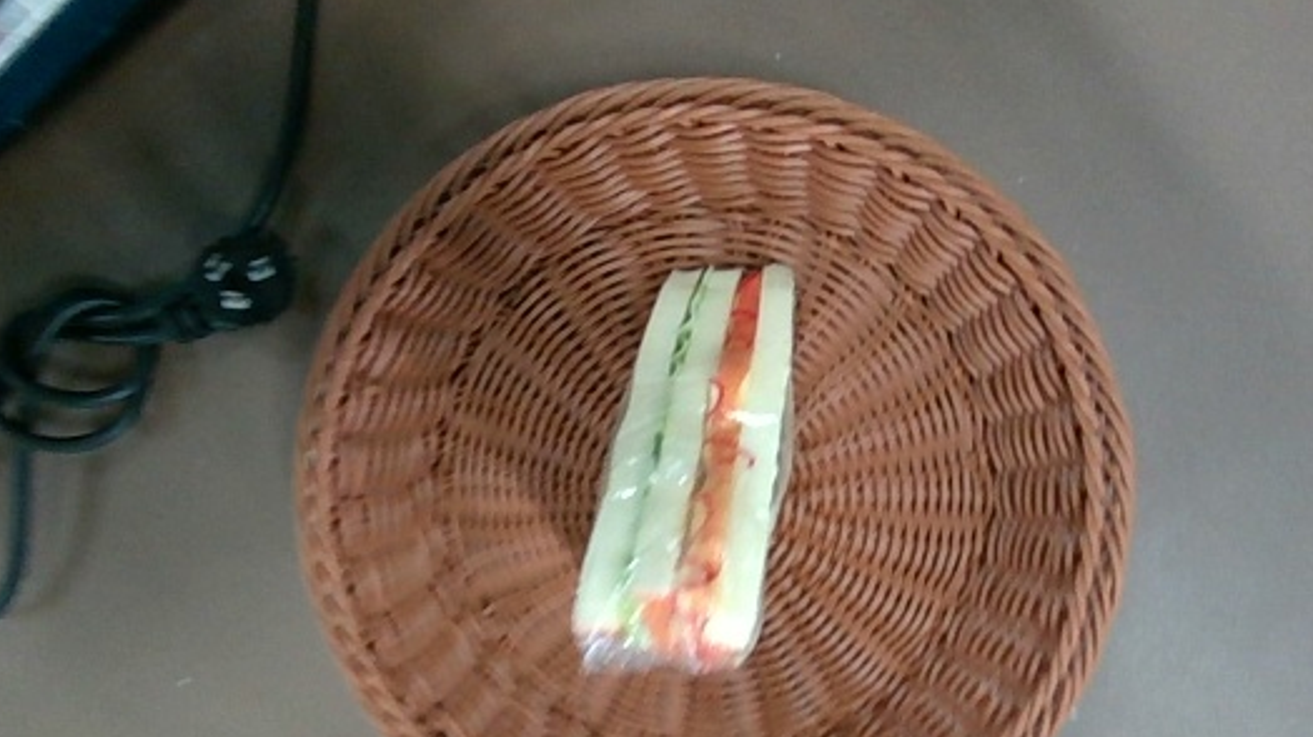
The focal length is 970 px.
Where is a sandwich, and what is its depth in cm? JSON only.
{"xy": [692, 465], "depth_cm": 29.4}
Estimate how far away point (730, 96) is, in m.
0.32
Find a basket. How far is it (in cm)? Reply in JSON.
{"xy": [933, 344], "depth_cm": 36.4}
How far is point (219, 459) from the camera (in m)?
0.41
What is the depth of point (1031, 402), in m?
0.34
